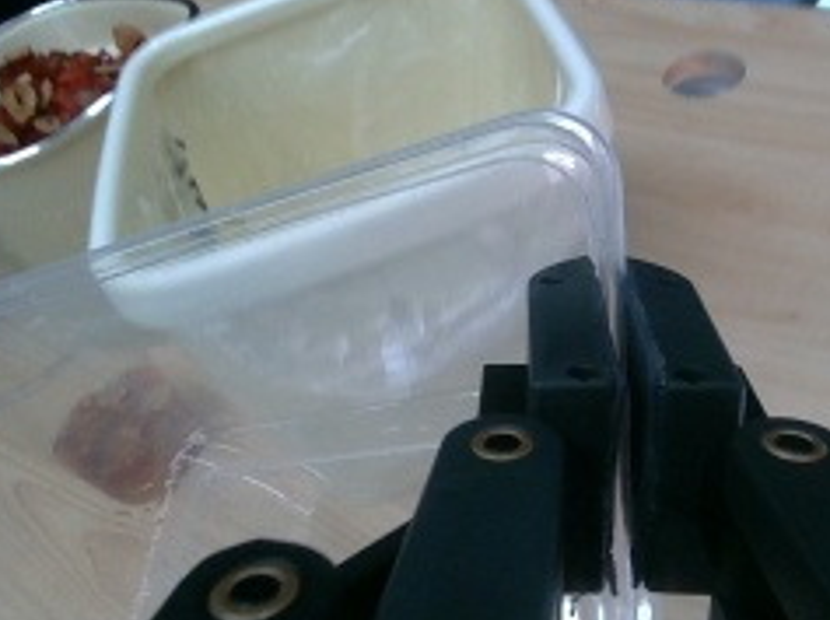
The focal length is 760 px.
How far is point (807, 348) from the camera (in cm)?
31.6
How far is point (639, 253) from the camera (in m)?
0.374
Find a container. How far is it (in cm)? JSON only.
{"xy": [418, 43], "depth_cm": 32.3}
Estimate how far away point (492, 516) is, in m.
0.062
